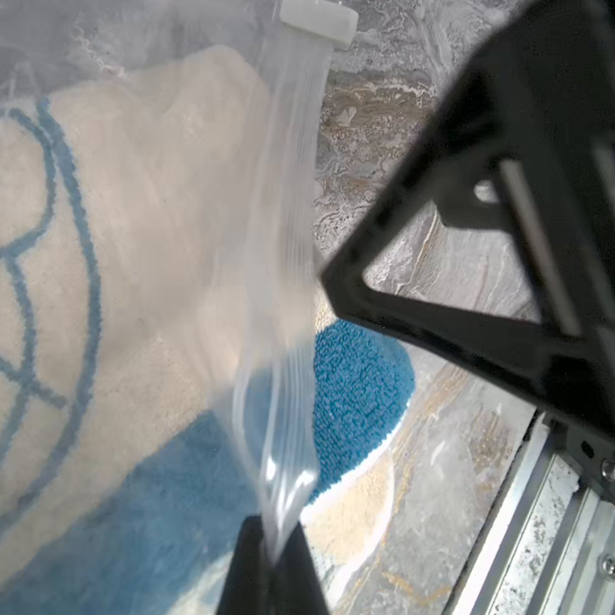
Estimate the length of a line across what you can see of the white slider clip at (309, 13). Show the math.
Actual span ≈ 4.7 cm
Endpoints: (281, 1), (355, 33)
Span in the image = √((355 - 281)² + (33 - 1)²) = 81 px
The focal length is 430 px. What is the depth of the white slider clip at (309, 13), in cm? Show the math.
Depth = focal length · actual span / span in the image = 430 · 4.7 / 81 = 25.0 cm
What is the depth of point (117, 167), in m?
0.195
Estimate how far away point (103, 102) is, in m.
0.201
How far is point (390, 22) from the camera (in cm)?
27.0
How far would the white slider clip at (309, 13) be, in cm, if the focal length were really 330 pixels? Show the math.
Depth = focal length · actual span / span in the image = 330 · 4.7 / 81 = 19.1 cm
